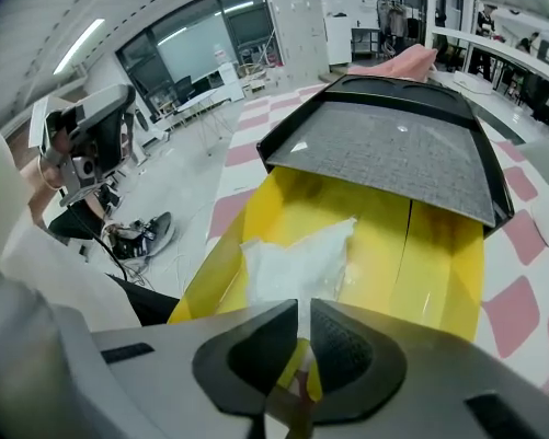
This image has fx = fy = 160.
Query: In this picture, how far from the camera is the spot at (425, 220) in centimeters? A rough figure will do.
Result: 12 centimeters
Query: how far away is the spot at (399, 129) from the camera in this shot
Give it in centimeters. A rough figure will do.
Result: 13 centimeters
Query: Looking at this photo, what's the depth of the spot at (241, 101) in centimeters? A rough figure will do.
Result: 326 centimeters
